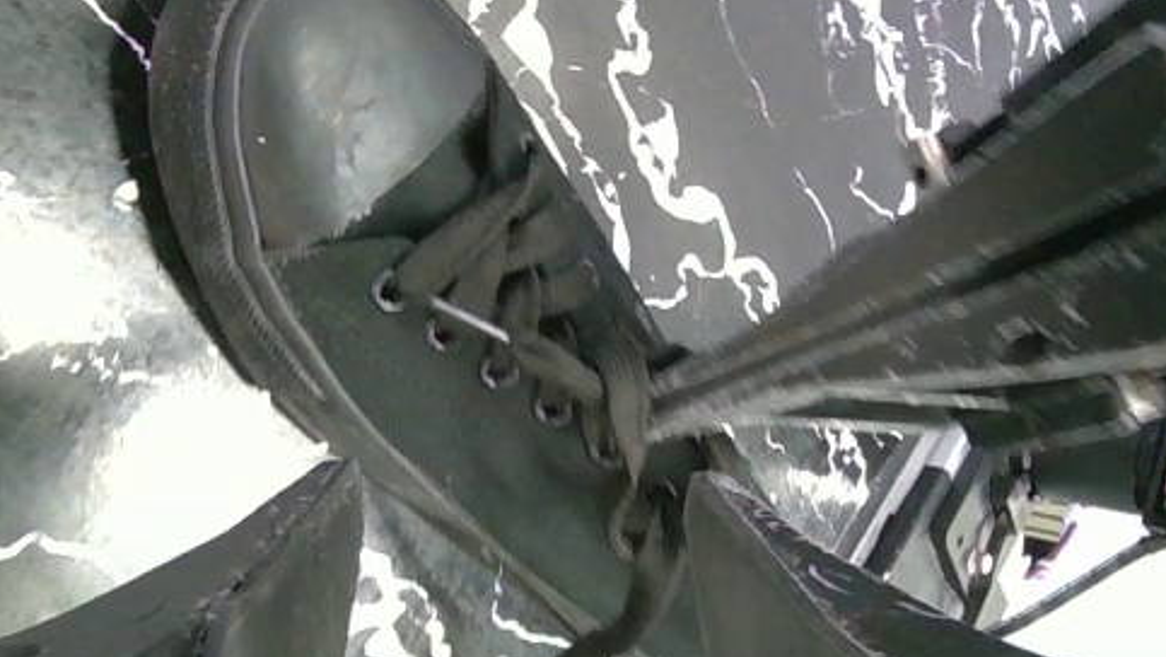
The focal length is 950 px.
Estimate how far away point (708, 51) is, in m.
0.319
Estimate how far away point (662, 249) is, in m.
0.314
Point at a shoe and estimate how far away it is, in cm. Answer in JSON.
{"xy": [406, 274], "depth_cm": 19.9}
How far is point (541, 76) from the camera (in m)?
0.273
